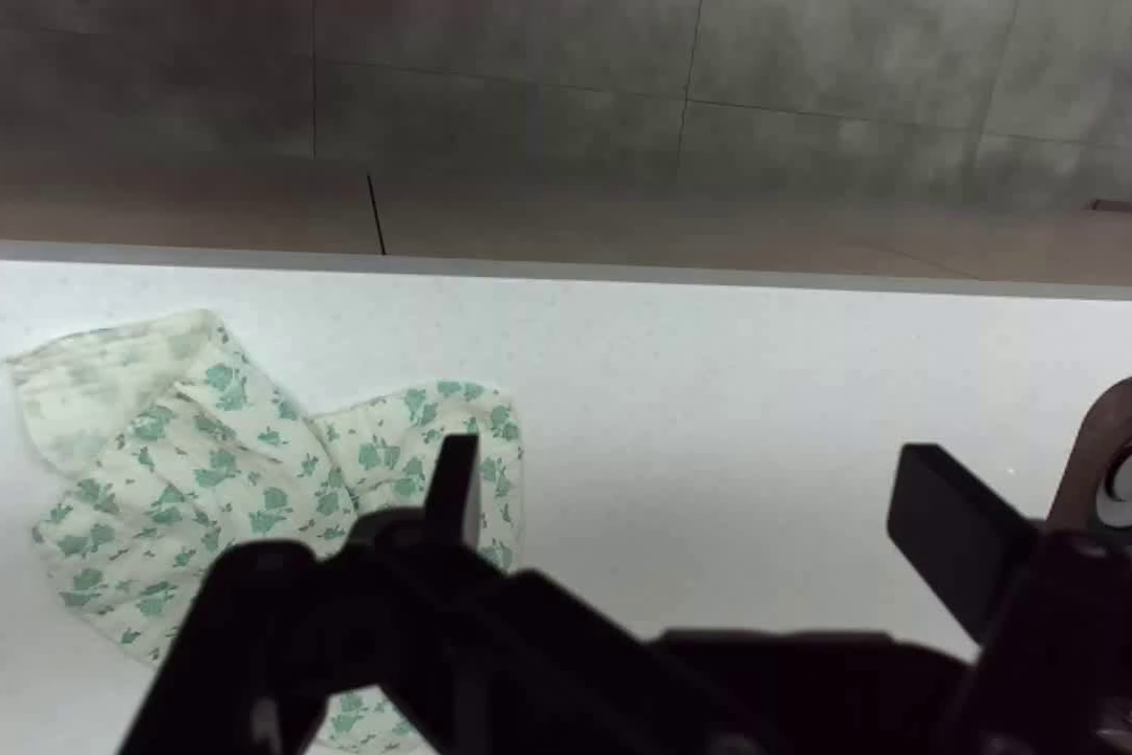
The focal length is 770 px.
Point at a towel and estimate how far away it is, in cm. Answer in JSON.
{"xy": [197, 482], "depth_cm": 41.2}
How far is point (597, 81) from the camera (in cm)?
125.9
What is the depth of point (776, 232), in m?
0.710
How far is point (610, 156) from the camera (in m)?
1.308
